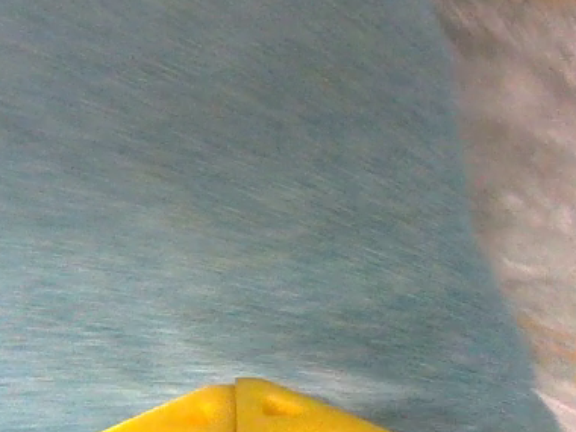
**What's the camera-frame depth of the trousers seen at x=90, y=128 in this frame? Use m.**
Approximately 0.145 meters.

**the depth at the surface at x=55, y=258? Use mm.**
Approximately 151 millimeters.

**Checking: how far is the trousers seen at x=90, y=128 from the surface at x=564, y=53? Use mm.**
Approximately 109 millimeters.

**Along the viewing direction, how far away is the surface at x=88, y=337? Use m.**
Approximately 0.153 meters.

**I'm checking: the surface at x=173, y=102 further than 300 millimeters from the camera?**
No.

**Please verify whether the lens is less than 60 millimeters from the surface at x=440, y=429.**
No.

